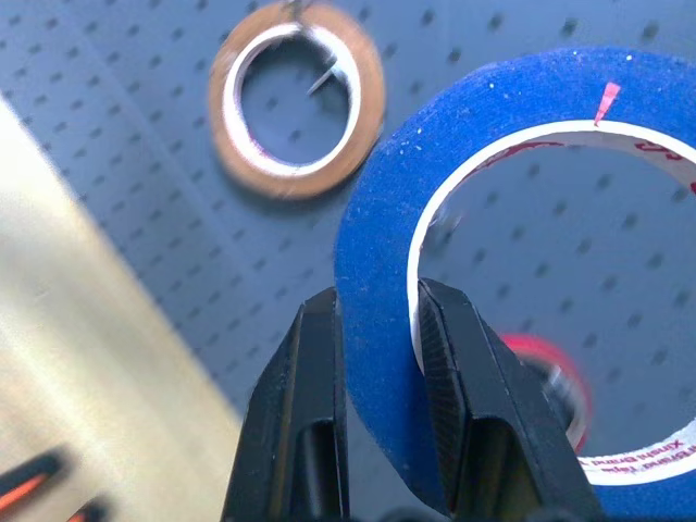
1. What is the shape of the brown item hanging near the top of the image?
It is shaped like a ring.
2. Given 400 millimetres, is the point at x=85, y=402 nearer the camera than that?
Yep.
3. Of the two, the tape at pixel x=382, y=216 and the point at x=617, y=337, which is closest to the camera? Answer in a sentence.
In the comparison between the tape at pixel x=382, y=216 and the point at x=617, y=337, the closer to the camera is the tape at pixel x=382, y=216.
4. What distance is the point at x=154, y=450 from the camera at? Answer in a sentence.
The point at x=154, y=450 is at a depth of 282 millimetres.
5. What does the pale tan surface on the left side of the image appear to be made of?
It appears to be made of wood.
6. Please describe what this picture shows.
A black two-jawed gripper holds a roll of blue tape in front of a grey perforated panel on which a brown roll hangs, with a pale surface and black-and-orange objects at the left.
